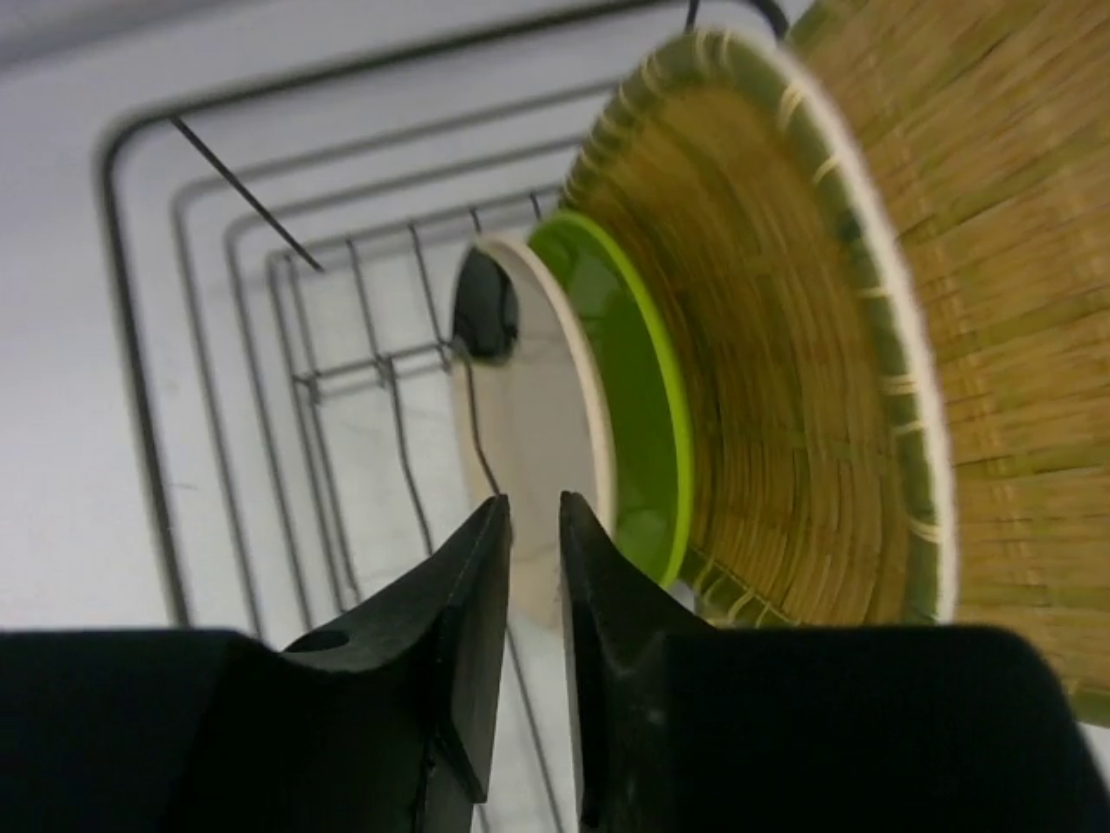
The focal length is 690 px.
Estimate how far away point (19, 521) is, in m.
0.324
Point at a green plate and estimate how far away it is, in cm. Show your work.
Location: (621, 321)
Opposite edges: (577, 214), (679, 566)
Size in pixels = √((679 − 577)² + (566 − 214)²) = 366 px
Real size ≈ 11.7 cm
Distance = focal length × real size ÷ size in pixels = 690 × 11.7 ÷ 366 = 22.1 cm
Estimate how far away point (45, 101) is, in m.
0.357
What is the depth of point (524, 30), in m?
0.263
